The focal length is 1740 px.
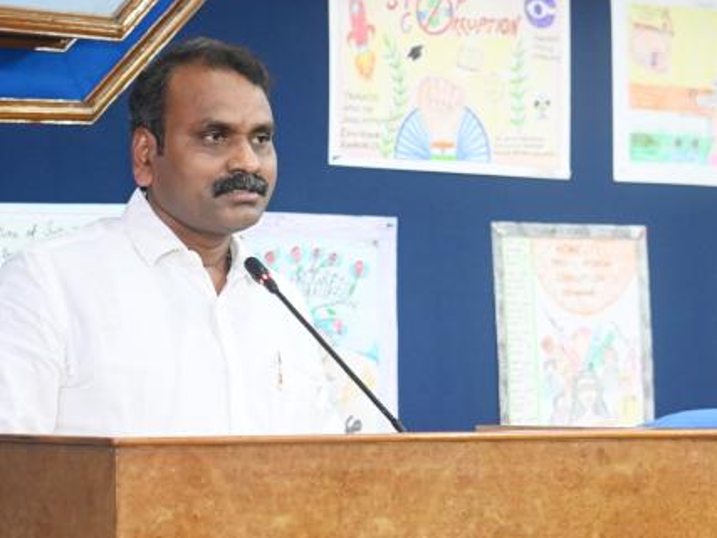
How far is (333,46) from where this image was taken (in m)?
3.46

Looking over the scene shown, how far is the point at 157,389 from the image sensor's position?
2.42m

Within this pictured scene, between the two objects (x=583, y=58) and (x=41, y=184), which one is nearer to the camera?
(x=41, y=184)

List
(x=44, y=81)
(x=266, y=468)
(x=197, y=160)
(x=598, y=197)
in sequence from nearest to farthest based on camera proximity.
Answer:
(x=266, y=468) → (x=197, y=160) → (x=44, y=81) → (x=598, y=197)

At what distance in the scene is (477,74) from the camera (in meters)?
3.61

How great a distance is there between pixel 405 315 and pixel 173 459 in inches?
75.3

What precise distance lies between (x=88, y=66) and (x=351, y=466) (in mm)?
1644

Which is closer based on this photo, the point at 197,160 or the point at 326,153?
the point at 197,160

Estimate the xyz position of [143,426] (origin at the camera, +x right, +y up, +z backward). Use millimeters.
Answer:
(-298, -218, -2405)

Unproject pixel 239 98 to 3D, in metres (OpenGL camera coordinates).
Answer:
(-0.18, 0.25, -2.56)

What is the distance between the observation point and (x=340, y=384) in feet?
11.1

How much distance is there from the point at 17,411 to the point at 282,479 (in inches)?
29.0

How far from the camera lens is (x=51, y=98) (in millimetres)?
3111

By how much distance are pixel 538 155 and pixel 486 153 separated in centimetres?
13

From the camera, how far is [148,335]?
247cm

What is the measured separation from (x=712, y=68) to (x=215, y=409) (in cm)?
185

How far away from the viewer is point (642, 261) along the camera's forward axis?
148 inches

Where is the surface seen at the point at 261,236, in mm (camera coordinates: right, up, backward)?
(-188, 63, -3352)

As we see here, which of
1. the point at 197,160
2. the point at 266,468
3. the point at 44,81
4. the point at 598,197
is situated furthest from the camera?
the point at 598,197

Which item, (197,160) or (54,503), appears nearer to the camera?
(54,503)

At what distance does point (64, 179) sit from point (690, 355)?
1.47m

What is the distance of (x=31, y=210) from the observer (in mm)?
3112

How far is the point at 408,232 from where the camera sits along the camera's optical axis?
3503 mm
